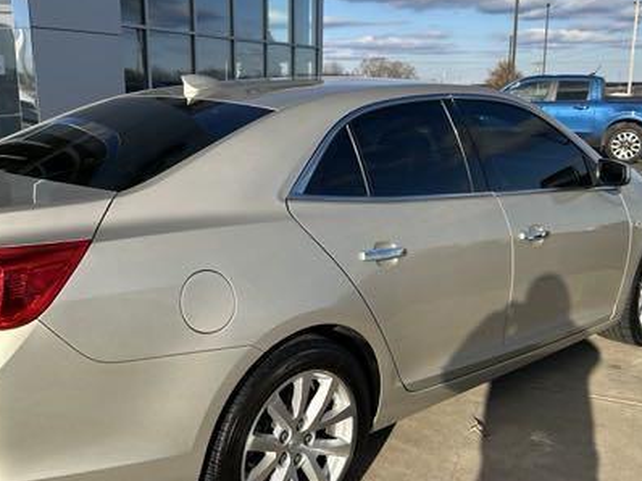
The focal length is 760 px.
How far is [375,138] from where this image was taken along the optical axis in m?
3.01

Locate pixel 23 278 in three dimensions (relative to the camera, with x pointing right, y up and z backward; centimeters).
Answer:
(-79, -10, -197)

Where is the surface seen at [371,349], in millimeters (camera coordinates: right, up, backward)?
(183, -396, -2773)

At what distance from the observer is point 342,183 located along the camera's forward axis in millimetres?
2792

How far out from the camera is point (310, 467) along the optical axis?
266 cm

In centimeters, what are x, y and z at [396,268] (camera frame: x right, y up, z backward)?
(27, -10, -280)

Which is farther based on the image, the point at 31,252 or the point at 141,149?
the point at 141,149

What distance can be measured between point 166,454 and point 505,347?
1780mm

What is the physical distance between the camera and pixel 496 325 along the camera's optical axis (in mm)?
3333

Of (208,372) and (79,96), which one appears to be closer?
(208,372)

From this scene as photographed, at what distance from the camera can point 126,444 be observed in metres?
2.12

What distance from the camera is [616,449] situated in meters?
3.43

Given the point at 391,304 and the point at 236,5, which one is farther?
the point at 236,5

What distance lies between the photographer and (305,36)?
1797 centimetres

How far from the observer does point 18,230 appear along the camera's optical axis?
6.54ft

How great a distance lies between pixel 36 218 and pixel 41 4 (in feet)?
23.2

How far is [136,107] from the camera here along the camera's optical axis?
3112 mm

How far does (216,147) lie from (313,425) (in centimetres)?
101

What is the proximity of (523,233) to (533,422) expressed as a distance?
941mm

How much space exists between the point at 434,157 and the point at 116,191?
1458 mm

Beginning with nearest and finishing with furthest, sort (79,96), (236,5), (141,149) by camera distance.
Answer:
(141,149), (79,96), (236,5)

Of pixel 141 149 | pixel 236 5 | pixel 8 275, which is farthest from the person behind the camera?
pixel 236 5

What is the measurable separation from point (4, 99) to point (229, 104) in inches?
280
